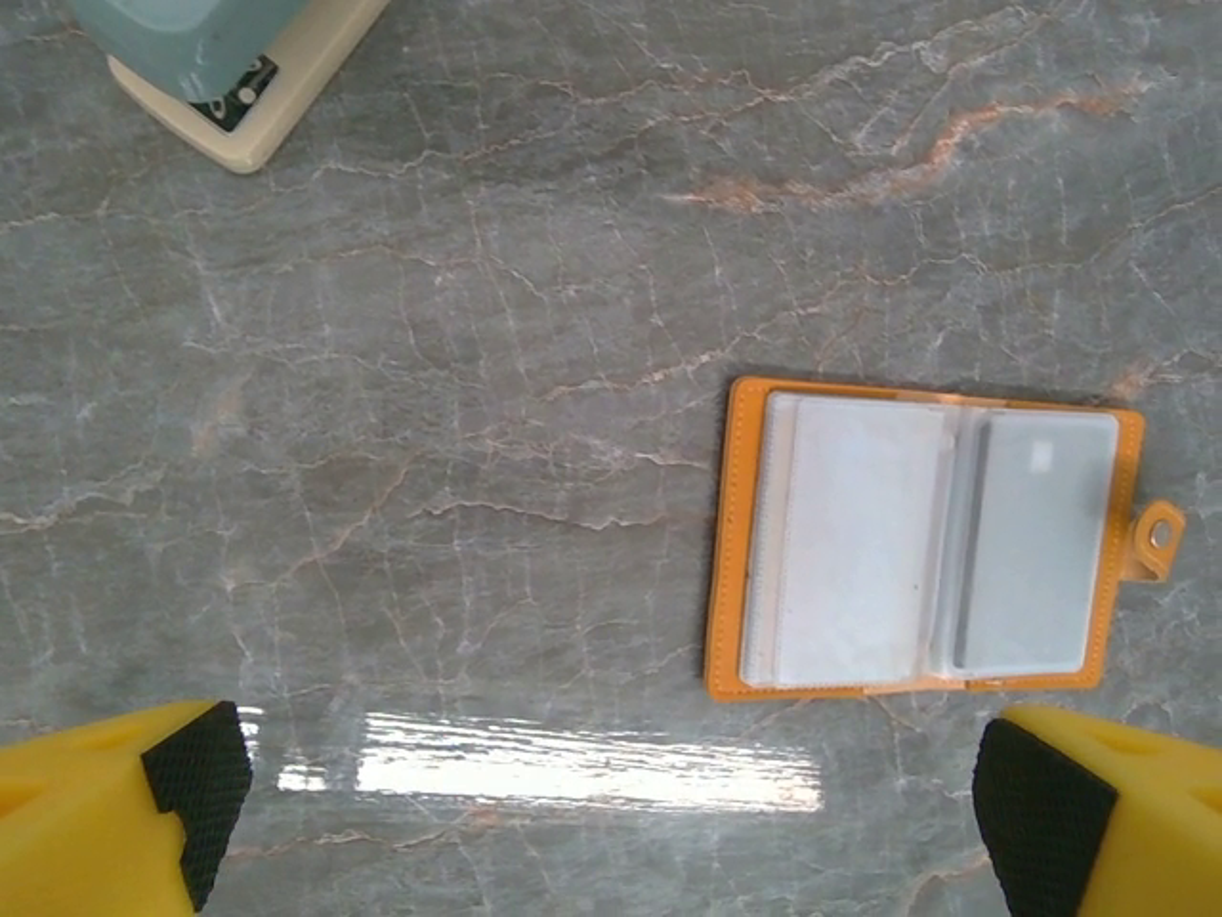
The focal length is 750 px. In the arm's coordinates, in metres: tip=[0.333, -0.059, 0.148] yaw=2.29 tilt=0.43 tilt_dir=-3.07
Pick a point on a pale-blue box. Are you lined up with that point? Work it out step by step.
Pale-blue box: at (220, 58)
Where the gripper would land: (492, 529)
Error right in the image ≈ -0.058 m
Error up in the image ≈ 0.110 m
Image right, in the arm's axes = (cos(yaw), sin(yaw)) = (cos(2.29), sin(2.29)) = (-0.659, 0.752)
Image up, in the arm's axes = (-sin(yaw), cos(yaw)) = (-0.752, -0.659)
Move = error right * image right + error up * image up = -0.058 * (-0.659, 0.752) + 0.110 * (-0.752, -0.659) = (-0.044, -0.116) m
Goal = tip + move = (0.333, -0.059) + (-0.044, -0.116) = (0.289, -0.175) m
Length of the move = sqrt((-0.044)^2 + (-0.116)^2) = 0.124 m
Lined up (within 0.02 m)? 0.124 >= 0.02, so no
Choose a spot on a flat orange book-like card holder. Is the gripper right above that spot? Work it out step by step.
Flat orange book-like card holder: at (927, 541)
Where the gripper would land: (492, 529)
Error right in the image ≈ 0.143 m
Error up in the image ≈ -0.012 m
Image right, in the arm's axes = (cos(yaw), sin(yaw)) = (cos(2.29), sin(2.29)) = (-0.659, 0.752)
Image up, in the arm's axes = (-sin(yaw), cos(yaw)) = (-0.752, -0.659)
Move = error right * image right + error up * image up = 0.143 * (-0.659, 0.752) + (-0.012) * (-0.752, -0.659) = (-0.085, 0.115) m
Goal = tip + move = (0.333, -0.059) + (-0.085, 0.115) = (0.248, 0.056) m
Length of the move = sqrt((-0.085)^2 + 0.115^2) = 0.143 m
Lined up (within 0.02 m)? 0.143 >= 0.02, so no
